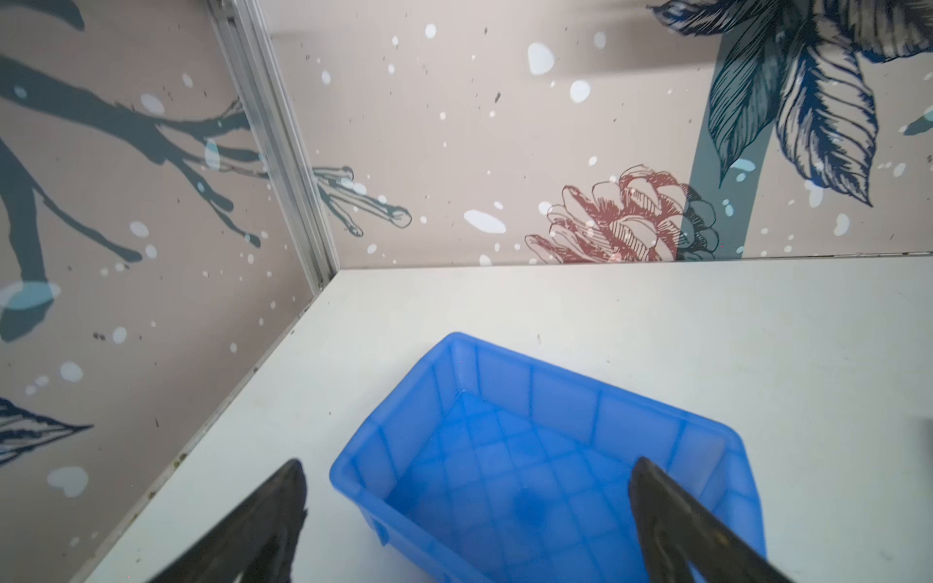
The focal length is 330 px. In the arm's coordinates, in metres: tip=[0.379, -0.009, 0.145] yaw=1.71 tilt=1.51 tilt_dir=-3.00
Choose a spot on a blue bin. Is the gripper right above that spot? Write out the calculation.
Blue bin: pixel (484, 470)
Going straight down, the gripper lands: below the image
Error right in the image ≈ 0.005 m
Error up in the image ≈ 0.081 m
Image right, in the arm's axes = (cos(yaw), sin(yaw)) = (cos(1.71), sin(1.71)) = (-0.139, 0.990)
Image up, in the arm's axes = (-sin(yaw), cos(yaw)) = (-0.990, -0.139)
Move = error right × image right + error up × image up = 0.005 × (-0.139, 0.990) + 0.081 × (-0.990, -0.139) = (-0.081, -0.006) m
Goal = tip + move = (0.379, -0.009) + (-0.081, -0.006) = (0.298, -0.015) m
Distance to move = √((-0.081)² + (-0.006)²) = 0.081 m
Lined up (within 0.02 m)? 0.081 ≥ 0.02, so no
